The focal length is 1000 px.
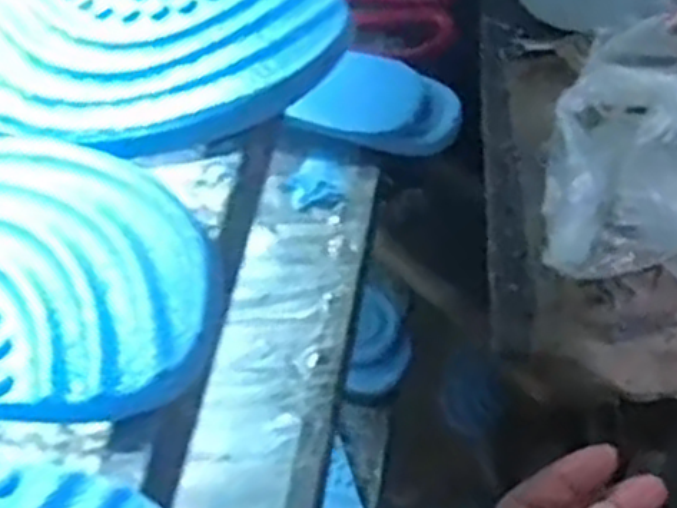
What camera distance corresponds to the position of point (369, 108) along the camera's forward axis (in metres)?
0.57

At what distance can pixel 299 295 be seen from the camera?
1.709ft

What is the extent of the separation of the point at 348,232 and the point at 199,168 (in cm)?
23.0

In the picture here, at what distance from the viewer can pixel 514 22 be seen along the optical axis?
61.1cm

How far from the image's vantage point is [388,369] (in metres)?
0.70

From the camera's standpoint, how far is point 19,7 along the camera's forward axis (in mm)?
365

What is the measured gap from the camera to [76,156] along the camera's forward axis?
12.39 inches

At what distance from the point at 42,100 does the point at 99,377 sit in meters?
0.12

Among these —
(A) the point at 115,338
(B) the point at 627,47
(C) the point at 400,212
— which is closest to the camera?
(A) the point at 115,338

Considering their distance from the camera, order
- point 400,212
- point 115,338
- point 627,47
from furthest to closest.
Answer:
point 400,212
point 627,47
point 115,338

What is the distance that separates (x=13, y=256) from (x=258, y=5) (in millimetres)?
118

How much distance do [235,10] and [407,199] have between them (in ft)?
1.44

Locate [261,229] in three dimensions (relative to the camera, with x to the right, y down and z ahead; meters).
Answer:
(-0.040, -0.013, 0.548)

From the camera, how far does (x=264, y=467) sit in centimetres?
47.0

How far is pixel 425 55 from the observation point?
622 mm

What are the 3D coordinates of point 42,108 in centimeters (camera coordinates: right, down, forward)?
(-9.3, -4.7, 33.8)

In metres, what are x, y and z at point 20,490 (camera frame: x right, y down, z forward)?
(-0.074, 0.056, 0.251)

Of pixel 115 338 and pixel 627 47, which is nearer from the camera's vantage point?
pixel 115 338

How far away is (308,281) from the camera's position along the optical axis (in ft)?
1.72

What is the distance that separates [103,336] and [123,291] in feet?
0.05

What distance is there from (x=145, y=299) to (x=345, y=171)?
0.30 meters

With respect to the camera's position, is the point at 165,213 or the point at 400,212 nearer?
the point at 165,213
